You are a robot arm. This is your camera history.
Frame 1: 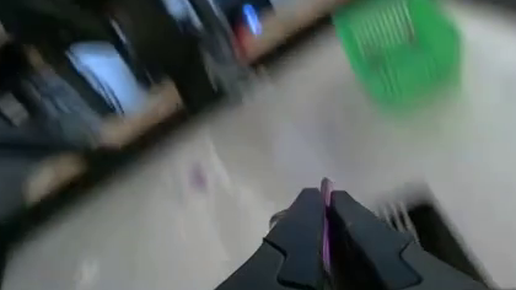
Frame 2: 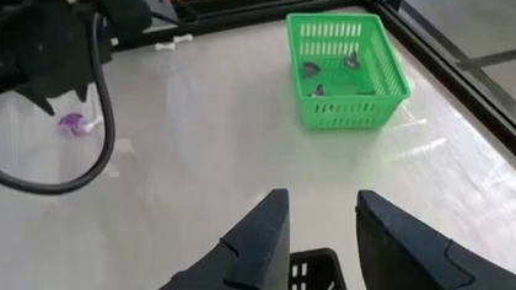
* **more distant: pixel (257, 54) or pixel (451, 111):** pixel (257, 54)
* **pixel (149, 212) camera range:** 360mm
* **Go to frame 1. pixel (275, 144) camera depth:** 494mm
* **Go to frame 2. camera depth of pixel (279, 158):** 400mm
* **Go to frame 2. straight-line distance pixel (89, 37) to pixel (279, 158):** 199mm
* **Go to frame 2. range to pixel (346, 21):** 476mm
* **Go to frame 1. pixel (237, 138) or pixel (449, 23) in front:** pixel (449, 23)
